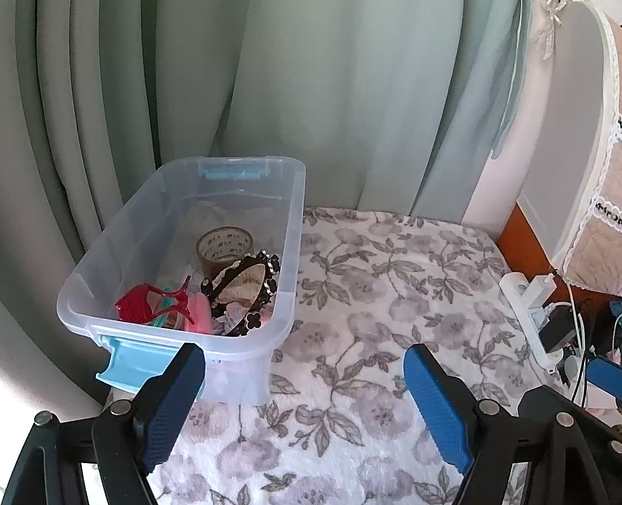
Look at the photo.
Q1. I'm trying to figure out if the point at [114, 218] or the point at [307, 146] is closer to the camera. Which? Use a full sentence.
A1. Of the point at [307, 146] and the point at [114, 218], the one nearer the lens is the point at [114, 218].

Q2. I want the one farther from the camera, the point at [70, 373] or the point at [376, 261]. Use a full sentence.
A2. Of the point at [70, 373] and the point at [376, 261], the more distant from the viewpoint is the point at [376, 261].

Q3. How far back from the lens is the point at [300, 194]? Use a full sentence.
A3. The camera sees the point at [300, 194] at a depth of 32.6 centimetres.

